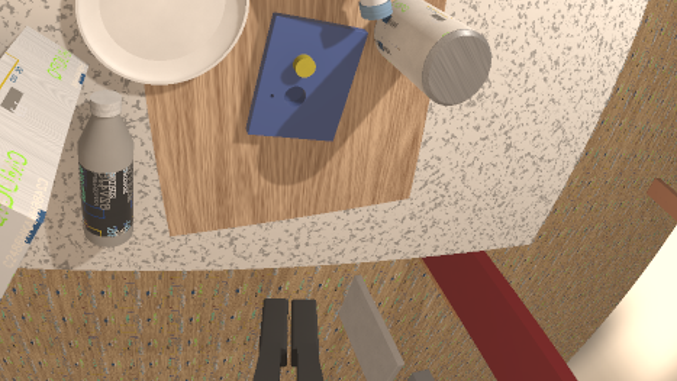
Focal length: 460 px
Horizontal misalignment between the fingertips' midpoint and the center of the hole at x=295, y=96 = 11.3cm
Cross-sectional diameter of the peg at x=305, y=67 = 2.0cm
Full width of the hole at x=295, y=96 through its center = 2.3cm
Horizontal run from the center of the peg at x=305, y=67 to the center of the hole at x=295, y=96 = 3.6cm
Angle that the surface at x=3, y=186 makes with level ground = 90 deg
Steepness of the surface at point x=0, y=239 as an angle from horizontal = 0 deg
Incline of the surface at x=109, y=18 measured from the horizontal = 1 deg
